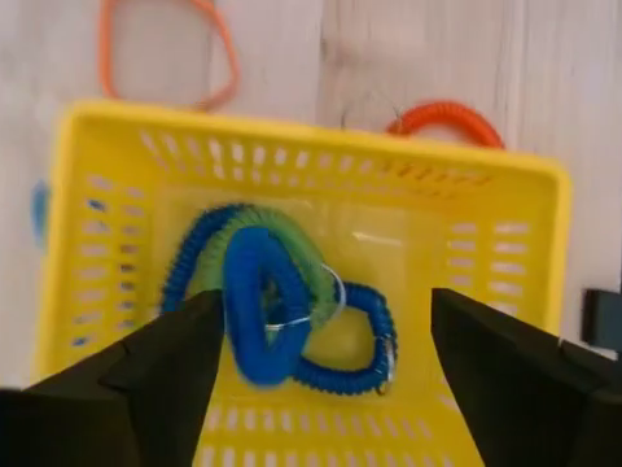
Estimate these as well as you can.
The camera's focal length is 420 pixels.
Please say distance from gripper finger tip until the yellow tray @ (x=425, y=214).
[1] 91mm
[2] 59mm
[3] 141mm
[1] 91mm
